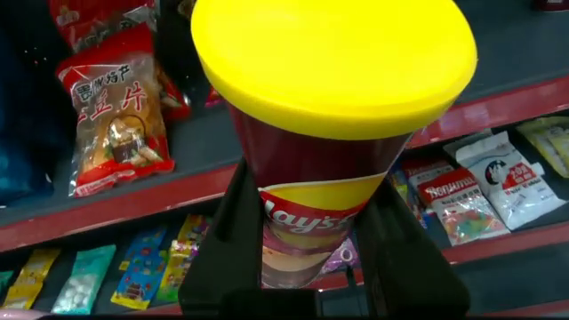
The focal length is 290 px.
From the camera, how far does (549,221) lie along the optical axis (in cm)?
62.4

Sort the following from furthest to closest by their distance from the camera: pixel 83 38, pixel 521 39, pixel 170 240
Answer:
pixel 170 240, pixel 83 38, pixel 521 39

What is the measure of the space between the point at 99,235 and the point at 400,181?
37.39 inches

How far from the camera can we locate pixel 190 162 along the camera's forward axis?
1.365 feet

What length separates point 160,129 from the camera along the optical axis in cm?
45.2

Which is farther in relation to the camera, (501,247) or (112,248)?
(112,248)

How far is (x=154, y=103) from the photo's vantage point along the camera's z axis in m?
0.457

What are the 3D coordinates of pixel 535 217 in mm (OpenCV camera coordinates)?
(547, 117, 630)

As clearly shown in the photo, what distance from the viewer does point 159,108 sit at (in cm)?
47.1

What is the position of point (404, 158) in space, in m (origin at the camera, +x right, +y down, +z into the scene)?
(0.338, -0.015, 0.821)

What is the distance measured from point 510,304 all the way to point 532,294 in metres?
0.074

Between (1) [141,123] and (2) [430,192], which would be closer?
(1) [141,123]

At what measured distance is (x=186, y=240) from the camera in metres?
0.826

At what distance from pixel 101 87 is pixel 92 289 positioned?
0.616 meters

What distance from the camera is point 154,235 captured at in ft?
2.888

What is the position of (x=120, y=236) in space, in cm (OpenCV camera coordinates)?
(-53.1, 23.3, 91.1)

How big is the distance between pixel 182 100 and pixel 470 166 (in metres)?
0.679

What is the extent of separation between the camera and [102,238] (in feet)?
3.020

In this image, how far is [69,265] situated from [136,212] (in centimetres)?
70.2

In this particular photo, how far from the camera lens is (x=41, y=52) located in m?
0.564

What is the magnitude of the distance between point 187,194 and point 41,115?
16.80 inches

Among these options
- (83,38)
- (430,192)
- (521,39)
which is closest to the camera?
(521,39)

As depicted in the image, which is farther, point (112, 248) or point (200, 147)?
point (112, 248)
